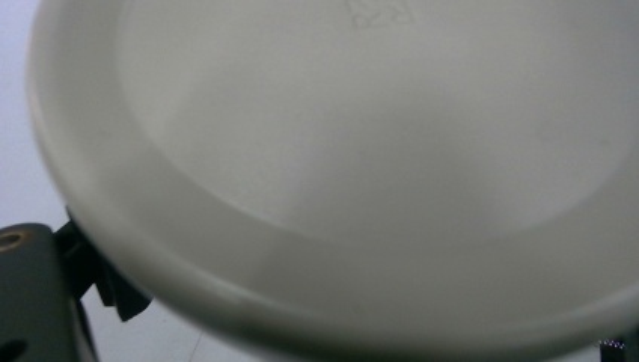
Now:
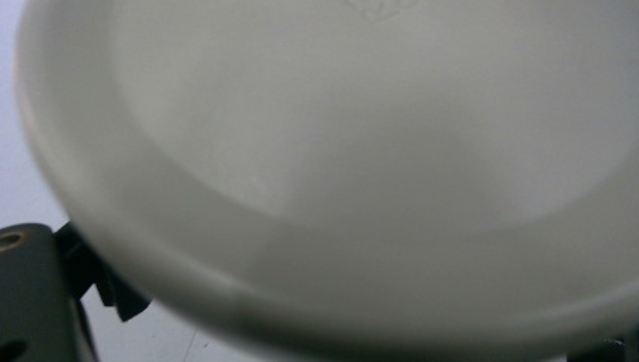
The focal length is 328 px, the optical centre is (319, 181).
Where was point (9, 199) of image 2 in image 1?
[20, 172]
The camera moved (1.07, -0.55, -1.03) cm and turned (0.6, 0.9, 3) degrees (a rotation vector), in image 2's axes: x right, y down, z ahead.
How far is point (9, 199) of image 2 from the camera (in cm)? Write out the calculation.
In image 1: (20, 172)
Lens distortion: small
Corrected for the turn = (20, 172) rotated by (-0.6, -0.9, -3) degrees = (10, 191)
Parallax in y = 191 - 199 = -8 px, too small to triangulate
Depth: about 21.7 cm
